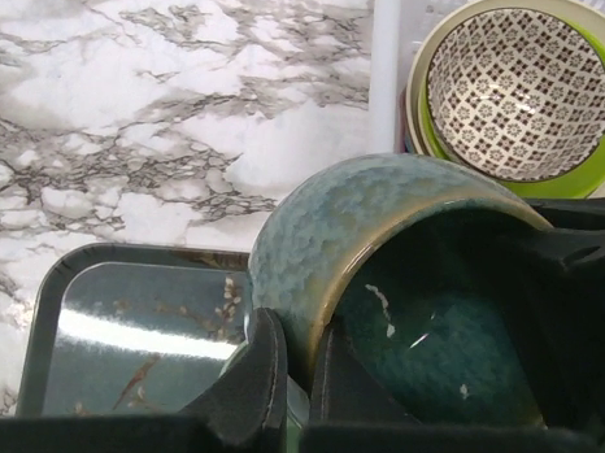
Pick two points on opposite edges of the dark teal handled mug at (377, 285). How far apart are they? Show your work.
True size ≈ 8.1 cm
Edge pixels: (251, 280), (492, 291)
Size in the image = √((492 − 251)² + (291 − 280)²) = 241 px
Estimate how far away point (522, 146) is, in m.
0.359
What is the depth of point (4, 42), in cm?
41.4
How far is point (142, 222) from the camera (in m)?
0.397
